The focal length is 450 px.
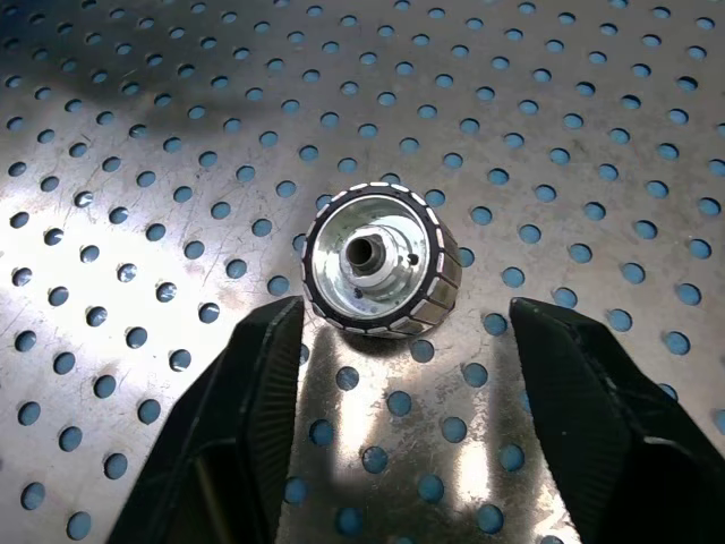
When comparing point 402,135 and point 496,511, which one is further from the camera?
point 402,135

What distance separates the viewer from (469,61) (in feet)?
0.536

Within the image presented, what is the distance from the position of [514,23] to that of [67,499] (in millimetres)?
215

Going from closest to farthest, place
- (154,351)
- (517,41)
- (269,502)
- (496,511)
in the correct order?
1. (269,502)
2. (496,511)
3. (154,351)
4. (517,41)

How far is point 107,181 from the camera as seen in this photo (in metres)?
0.159

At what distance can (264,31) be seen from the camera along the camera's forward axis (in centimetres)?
18.3

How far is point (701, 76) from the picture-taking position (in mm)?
150

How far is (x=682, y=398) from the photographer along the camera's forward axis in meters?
0.112

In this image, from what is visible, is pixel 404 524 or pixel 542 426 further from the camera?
pixel 404 524

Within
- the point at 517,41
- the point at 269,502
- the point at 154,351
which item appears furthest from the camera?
the point at 517,41

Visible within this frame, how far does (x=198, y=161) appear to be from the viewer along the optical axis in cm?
15.9

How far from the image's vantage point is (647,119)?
14.6 centimetres

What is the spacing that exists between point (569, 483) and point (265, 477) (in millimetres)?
50

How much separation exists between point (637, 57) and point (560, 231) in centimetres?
8.0

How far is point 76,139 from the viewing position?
0.169 m

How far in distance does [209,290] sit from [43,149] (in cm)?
9.6

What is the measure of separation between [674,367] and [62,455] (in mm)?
168

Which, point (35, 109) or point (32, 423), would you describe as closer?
point (32, 423)

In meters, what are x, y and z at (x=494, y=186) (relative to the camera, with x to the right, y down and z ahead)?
(0.045, -0.027, 0.141)

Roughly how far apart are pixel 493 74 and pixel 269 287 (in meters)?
0.111

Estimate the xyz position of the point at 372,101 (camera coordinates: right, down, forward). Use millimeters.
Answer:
(7, -62, 161)

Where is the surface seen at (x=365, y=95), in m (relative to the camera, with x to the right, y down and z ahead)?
(0.004, -0.065, 0.163)

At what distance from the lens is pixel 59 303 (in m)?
0.142
